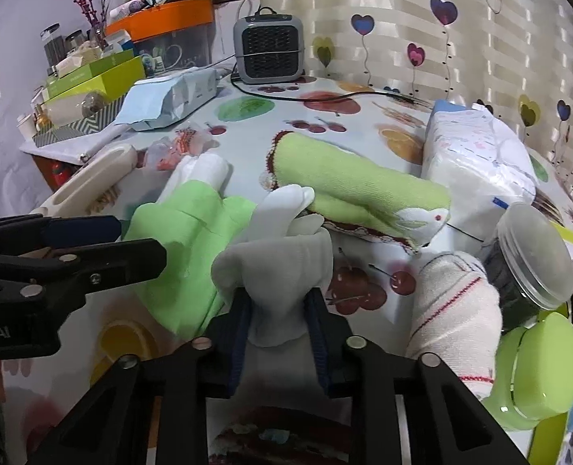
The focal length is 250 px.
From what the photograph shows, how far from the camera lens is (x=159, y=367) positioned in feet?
0.218

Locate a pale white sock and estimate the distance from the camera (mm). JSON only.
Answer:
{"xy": [277, 261], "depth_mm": 101}

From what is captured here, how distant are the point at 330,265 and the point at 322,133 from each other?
0.601 ft

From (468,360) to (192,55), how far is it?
2.434 ft

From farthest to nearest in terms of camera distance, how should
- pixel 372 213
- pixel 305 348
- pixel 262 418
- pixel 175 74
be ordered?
pixel 175 74
pixel 372 213
pixel 305 348
pixel 262 418

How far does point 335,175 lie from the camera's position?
0.131 m

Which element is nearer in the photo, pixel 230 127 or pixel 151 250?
pixel 151 250

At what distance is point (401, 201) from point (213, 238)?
106 mm

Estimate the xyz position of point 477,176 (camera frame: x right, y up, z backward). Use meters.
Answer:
(0.126, 0.037, -0.126)

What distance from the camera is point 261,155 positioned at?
225mm

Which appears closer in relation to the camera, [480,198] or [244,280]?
[244,280]

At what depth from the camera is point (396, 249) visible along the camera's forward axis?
15.5cm

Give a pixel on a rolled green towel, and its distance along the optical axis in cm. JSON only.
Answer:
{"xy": [358, 189], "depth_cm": 12.8}

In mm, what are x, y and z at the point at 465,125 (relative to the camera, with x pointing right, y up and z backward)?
(141, 83, -145)

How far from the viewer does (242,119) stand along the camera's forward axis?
0.925 feet

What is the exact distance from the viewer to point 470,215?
0.481 feet

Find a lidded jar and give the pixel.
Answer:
(532, 261)

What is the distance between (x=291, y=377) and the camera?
0.107 meters

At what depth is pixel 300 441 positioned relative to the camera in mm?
85

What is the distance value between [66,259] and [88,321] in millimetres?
94

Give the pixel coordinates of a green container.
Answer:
(536, 366)

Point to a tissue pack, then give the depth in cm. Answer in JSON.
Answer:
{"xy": [479, 152], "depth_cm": 12.3}
